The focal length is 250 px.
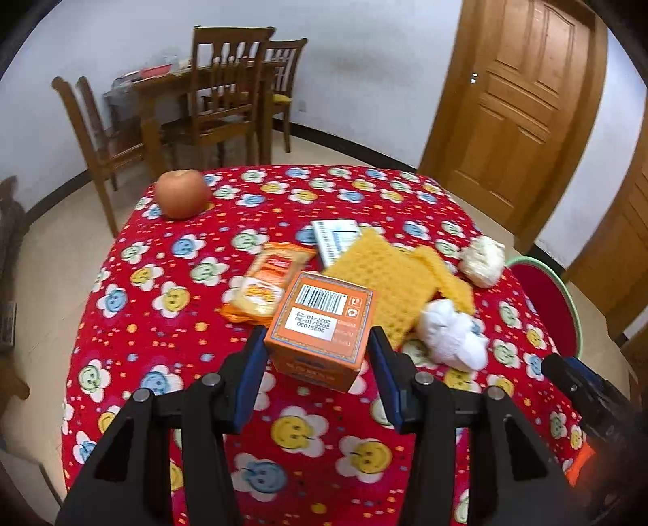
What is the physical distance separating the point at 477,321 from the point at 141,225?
43.3cm

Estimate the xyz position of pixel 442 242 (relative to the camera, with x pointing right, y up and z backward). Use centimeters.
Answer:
(16.5, 3.5, -31.2)

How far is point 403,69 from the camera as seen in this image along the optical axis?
1.179 meters

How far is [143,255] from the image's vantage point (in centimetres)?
23.6

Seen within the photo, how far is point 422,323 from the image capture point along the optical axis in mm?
180

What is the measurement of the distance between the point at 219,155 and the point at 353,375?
5.829ft

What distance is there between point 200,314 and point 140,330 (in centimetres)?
6.3

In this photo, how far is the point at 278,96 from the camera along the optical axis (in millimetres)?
1369

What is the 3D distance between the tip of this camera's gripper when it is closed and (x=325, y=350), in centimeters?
3.1

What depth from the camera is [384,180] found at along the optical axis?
41.5 cm

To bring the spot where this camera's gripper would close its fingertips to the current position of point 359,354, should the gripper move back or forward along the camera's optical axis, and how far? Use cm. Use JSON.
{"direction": "back", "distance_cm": 3.1}

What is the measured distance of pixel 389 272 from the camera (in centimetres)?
19.2

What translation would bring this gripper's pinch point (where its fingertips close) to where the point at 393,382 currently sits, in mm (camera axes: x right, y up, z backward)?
(24, -3, 56)

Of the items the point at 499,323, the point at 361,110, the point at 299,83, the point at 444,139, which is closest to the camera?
the point at 499,323

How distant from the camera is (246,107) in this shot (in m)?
1.014

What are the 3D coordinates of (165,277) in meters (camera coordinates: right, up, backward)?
(-0.160, -0.010, -0.221)

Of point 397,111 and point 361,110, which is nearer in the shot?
point 397,111

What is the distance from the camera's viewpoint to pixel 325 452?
138 millimetres

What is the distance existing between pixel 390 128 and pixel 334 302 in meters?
1.797

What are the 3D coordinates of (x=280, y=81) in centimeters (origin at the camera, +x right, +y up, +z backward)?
(-28.6, 132.3, -139.5)

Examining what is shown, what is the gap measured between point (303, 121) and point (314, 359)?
2259 millimetres

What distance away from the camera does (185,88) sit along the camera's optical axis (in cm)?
73.1

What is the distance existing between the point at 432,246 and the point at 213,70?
1073 millimetres

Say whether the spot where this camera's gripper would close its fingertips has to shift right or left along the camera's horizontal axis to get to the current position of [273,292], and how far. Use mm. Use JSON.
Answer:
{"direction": "left", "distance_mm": 39}

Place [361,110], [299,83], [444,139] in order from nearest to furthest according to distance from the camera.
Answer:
[444,139], [361,110], [299,83]

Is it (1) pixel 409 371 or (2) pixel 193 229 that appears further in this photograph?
(2) pixel 193 229

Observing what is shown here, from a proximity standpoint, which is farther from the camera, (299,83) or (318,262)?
(299,83)
